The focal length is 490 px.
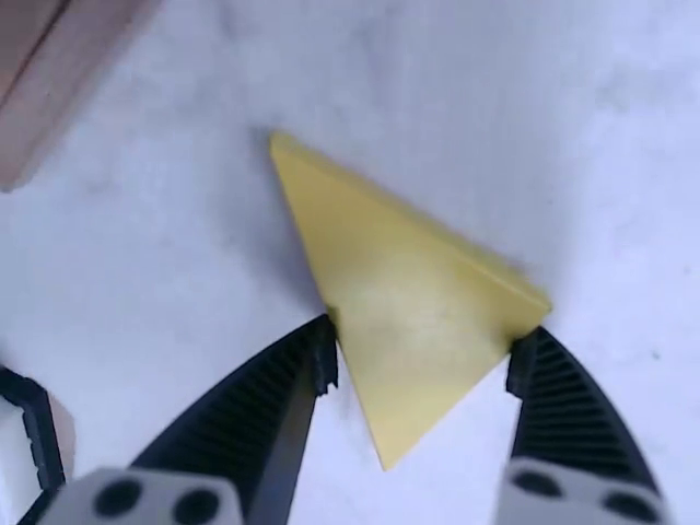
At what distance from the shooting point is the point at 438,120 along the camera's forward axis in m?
0.102

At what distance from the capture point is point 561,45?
3.64 inches

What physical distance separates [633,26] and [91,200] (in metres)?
0.125

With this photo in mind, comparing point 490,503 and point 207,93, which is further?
point 490,503

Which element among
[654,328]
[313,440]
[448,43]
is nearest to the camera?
[448,43]

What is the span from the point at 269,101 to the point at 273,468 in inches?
2.89

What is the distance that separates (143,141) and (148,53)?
0.020 metres

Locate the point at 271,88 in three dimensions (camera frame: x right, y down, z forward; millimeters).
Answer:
(-19, -37, 104)

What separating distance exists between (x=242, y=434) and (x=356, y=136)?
64 mm

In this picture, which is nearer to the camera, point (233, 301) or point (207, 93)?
point (207, 93)

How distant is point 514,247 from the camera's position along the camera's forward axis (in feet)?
0.370

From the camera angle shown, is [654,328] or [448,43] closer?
[448,43]

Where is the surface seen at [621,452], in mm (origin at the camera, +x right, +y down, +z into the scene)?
(44, 32, 84)

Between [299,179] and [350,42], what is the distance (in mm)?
29

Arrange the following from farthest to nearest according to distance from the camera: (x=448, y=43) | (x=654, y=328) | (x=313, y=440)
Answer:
(x=313, y=440), (x=654, y=328), (x=448, y=43)

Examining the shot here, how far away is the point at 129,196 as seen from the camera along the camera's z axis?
0.399 feet

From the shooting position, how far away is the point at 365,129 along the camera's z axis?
0.345 feet

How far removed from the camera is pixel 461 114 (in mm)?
101

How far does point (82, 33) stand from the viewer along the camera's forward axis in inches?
3.83

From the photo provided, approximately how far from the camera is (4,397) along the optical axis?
0.153 meters

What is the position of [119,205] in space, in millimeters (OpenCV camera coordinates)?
(-60, -14, 123)

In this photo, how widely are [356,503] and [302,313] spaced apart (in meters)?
0.075

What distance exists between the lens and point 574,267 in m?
0.113
